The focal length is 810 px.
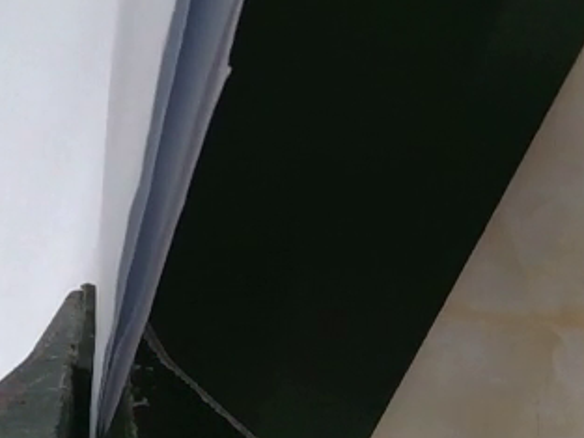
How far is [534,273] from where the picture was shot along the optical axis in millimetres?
136

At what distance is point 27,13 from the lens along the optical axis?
150 millimetres

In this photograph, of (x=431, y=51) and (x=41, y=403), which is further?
(x=431, y=51)

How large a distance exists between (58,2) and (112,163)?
0.032 meters

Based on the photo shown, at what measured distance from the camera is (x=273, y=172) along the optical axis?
14.6 centimetres

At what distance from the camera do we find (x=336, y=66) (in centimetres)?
13.8

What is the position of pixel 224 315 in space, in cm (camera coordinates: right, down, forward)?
(-1.4, 1.9, 15.7)

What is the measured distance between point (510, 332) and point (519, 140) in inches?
1.24

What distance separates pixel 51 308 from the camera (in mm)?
166

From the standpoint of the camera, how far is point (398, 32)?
0.133m

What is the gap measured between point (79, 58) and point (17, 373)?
71mm

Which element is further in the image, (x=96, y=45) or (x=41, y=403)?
(x=96, y=45)

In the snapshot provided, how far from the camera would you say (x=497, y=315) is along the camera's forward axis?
0.140 m

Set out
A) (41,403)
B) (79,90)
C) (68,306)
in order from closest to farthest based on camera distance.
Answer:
(41,403), (68,306), (79,90)

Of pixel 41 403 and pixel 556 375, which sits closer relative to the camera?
pixel 41 403

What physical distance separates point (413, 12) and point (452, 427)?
0.070 m

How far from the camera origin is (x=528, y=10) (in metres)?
0.127

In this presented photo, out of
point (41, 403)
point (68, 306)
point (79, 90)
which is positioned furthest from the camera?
point (79, 90)

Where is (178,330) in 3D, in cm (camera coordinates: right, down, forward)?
(-2.3, 2.2, 16.2)

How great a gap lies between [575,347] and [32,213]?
0.333 feet

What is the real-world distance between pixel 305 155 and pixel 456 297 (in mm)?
34

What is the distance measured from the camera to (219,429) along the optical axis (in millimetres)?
87

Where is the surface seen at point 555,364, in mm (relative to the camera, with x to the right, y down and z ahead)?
(40, 23, 139)
